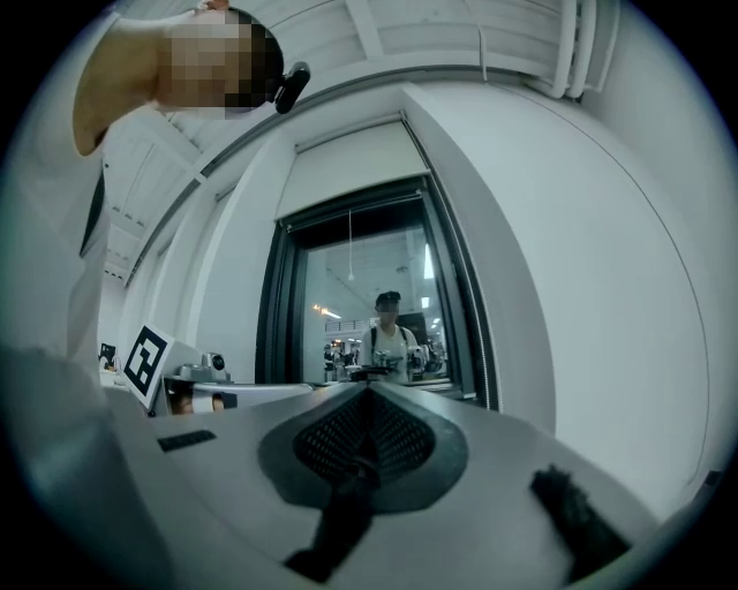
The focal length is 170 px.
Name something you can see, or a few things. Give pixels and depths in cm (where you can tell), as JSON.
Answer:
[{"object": "white blind", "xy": [345, 160], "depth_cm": 73.4}, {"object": "window", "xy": [370, 310]}, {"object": "thin cord", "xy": [351, 236]}]

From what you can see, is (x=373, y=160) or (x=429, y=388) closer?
(x=429, y=388)

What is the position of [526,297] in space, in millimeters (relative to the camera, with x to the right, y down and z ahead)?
(246, 6, 220)

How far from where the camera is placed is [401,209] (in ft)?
2.204

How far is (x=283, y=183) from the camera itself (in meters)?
0.792

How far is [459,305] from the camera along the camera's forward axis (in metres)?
0.465

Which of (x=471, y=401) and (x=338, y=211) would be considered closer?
(x=471, y=401)

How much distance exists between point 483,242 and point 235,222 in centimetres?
78.4

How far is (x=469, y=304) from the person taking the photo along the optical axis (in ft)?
1.418

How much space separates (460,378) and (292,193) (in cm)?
102.8

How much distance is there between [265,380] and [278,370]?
63 millimetres

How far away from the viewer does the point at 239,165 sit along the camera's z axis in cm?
90.9

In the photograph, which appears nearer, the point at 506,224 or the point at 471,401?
the point at 506,224

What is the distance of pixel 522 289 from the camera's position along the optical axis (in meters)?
0.228

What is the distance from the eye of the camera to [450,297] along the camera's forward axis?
1.571ft

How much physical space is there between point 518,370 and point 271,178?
114.7cm

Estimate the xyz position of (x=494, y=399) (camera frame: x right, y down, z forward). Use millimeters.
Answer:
(305, 260, 336)

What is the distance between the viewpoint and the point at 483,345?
38.5 cm
